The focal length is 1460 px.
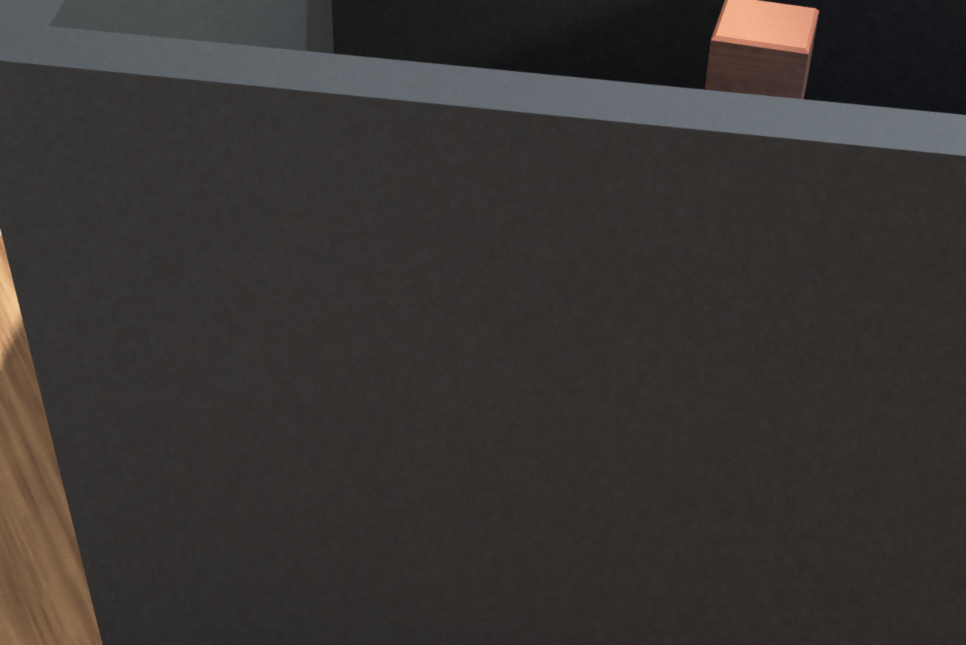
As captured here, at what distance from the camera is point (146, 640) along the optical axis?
1.385 feet

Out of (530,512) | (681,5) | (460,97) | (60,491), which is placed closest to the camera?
(460,97)

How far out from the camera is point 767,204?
29.0 cm

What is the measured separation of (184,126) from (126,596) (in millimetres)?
167

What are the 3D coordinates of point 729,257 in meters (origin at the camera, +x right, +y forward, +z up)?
(0.051, 0.300, 0.013)

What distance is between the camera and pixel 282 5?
1.677ft

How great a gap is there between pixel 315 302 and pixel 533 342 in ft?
0.160

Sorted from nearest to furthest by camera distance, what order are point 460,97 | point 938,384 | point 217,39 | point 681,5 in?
1. point 460,97
2. point 938,384
3. point 217,39
4. point 681,5

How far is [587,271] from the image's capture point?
30.7 centimetres

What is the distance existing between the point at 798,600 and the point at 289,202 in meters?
0.169

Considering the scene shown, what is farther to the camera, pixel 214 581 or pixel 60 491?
pixel 60 491

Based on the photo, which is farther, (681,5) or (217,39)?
(681,5)

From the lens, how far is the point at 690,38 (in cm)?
59.4

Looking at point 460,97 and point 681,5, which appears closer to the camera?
point 460,97

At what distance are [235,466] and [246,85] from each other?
4.52 inches

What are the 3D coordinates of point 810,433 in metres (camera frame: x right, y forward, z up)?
(0.074, 0.332, -0.025)

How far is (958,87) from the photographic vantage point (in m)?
0.595

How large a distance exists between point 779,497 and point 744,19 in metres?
0.231

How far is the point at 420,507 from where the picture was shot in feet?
1.202

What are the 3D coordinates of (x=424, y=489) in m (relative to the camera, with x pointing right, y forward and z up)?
(-0.014, 0.361, -0.041)

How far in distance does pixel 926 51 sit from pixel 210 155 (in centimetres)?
37.8

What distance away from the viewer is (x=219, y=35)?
0.432 m

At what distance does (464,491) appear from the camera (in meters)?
0.360
